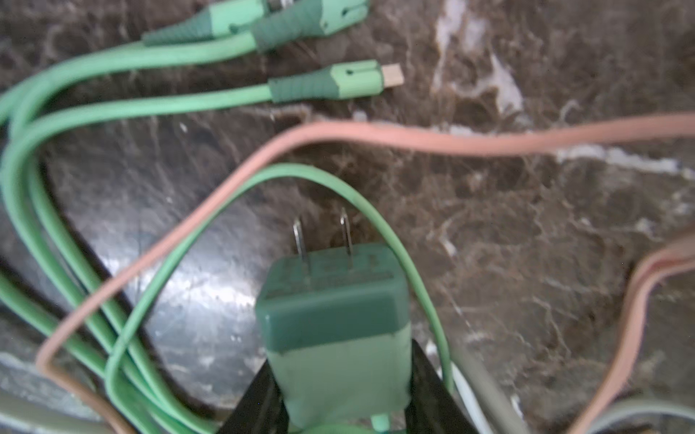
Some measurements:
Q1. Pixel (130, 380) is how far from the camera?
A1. 9.2cm

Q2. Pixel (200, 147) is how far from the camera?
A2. 7.4cm

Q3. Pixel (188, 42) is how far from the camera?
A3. 6.4cm

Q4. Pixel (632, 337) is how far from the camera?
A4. 12.6cm

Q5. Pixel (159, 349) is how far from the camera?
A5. 9.3cm

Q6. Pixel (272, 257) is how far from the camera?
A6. 8.8cm

